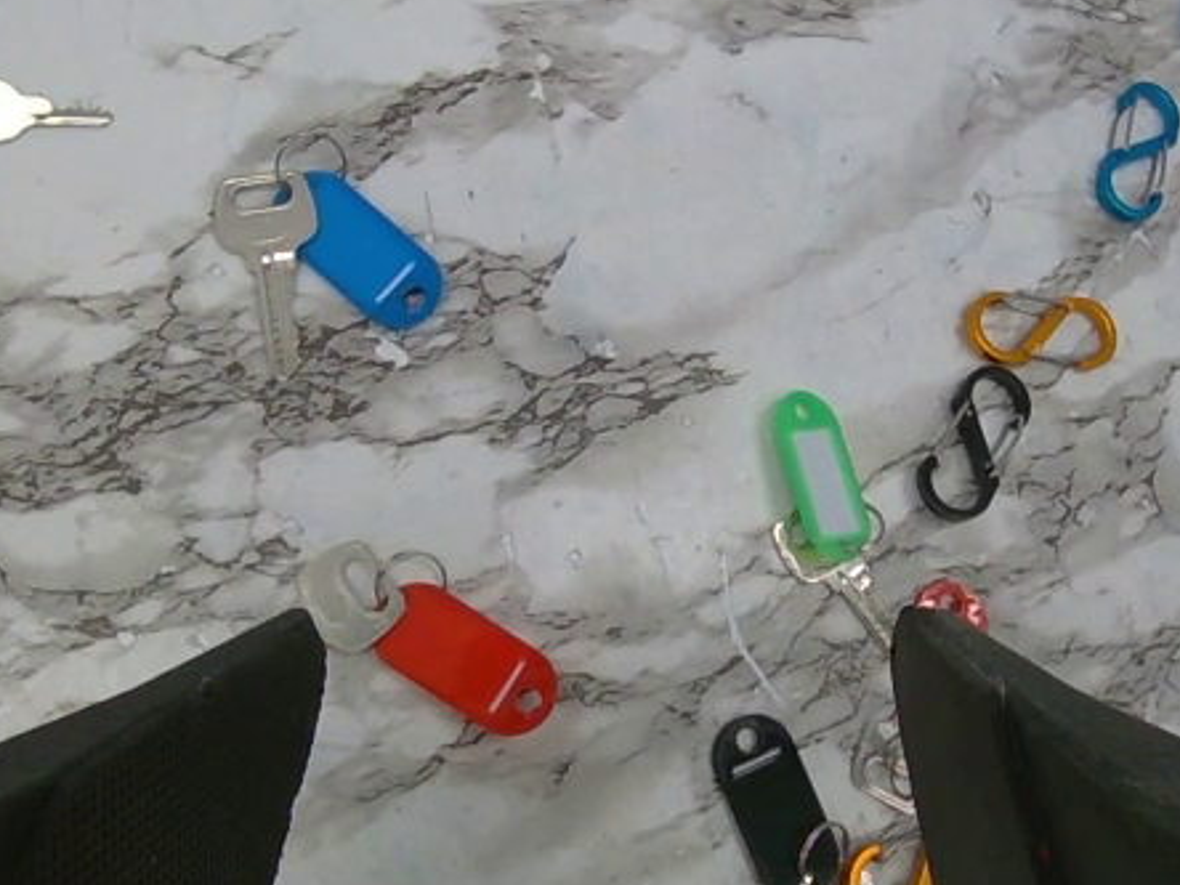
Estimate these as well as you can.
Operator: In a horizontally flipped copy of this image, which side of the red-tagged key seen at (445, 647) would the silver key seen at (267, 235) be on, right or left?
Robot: right
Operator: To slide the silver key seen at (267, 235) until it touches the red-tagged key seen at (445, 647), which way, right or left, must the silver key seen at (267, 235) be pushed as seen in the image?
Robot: right
